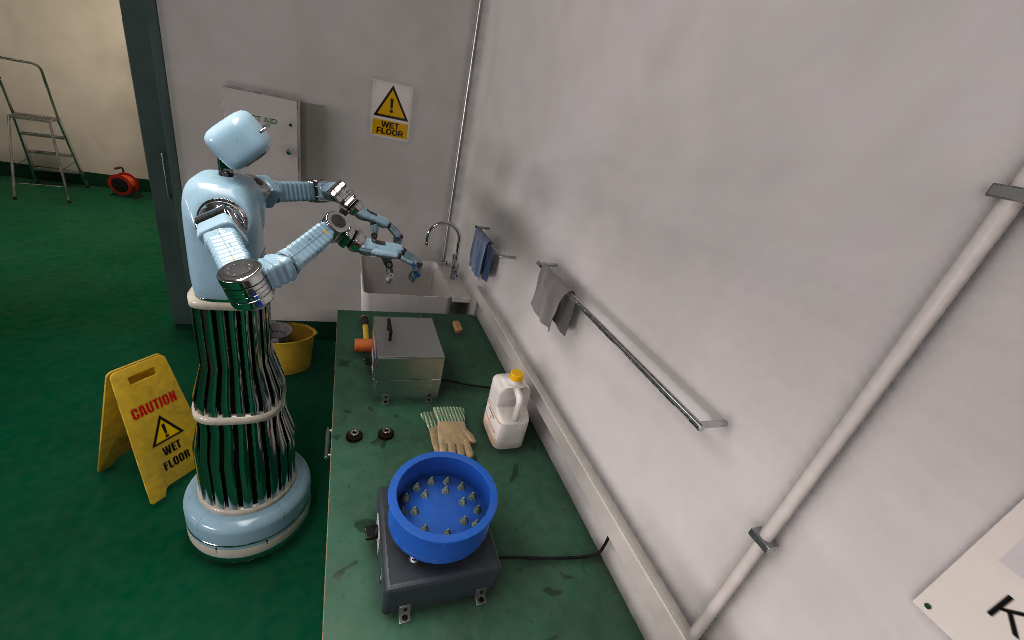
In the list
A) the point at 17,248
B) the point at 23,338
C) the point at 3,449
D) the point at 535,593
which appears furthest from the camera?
the point at 17,248

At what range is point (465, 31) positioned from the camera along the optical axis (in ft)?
8.459

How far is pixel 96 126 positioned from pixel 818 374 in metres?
7.124

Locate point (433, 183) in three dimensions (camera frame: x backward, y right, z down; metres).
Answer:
(-2.958, -0.553, -0.962)

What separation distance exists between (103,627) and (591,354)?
1934 mm

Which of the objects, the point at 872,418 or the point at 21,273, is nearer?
the point at 872,418

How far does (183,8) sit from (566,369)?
266.4 centimetres

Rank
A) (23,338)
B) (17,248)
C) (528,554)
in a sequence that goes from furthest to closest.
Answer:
(17,248), (23,338), (528,554)

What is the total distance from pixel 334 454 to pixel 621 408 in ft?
2.898

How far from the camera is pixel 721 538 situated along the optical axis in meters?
0.828

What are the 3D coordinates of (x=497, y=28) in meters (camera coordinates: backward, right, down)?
(-2.177, -0.075, -1.513)

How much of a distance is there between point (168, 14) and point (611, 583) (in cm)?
319.5

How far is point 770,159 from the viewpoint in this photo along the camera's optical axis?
0.756 meters

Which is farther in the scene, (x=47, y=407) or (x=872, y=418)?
(x=47, y=407)

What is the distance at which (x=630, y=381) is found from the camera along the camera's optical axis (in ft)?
3.611

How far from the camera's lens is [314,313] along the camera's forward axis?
3142 millimetres

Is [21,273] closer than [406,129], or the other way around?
[406,129]

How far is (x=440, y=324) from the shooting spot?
217.5 centimetres

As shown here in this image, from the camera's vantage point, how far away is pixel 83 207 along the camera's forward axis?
4486 mm

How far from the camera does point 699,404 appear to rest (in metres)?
0.888

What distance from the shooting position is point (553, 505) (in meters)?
1.309

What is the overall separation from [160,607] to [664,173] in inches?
88.37

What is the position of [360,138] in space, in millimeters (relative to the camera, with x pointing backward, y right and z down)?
(-2679, -967, -1159)
